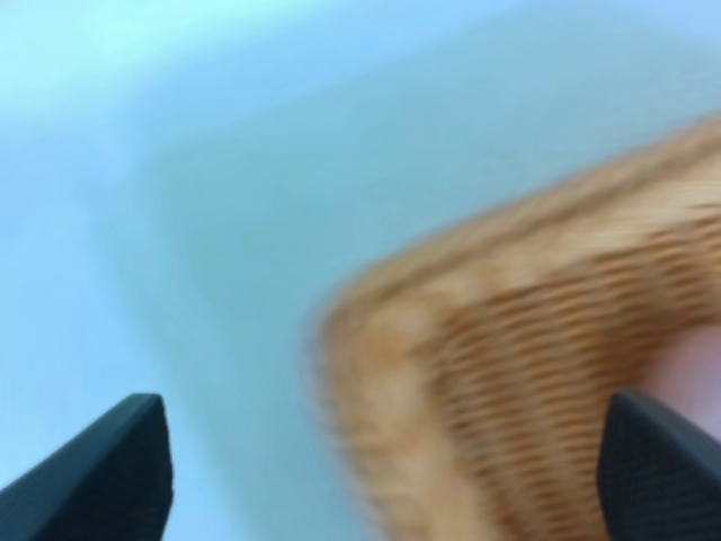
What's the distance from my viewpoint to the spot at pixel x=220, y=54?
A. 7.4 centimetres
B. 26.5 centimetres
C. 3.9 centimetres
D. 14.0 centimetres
B
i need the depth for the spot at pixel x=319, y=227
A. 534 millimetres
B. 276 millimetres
B
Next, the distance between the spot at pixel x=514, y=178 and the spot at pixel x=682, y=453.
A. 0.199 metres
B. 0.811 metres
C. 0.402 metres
A
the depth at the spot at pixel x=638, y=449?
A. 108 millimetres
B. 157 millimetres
A
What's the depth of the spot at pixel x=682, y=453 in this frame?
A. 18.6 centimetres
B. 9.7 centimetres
B
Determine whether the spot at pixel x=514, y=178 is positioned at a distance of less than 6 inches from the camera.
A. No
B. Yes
A
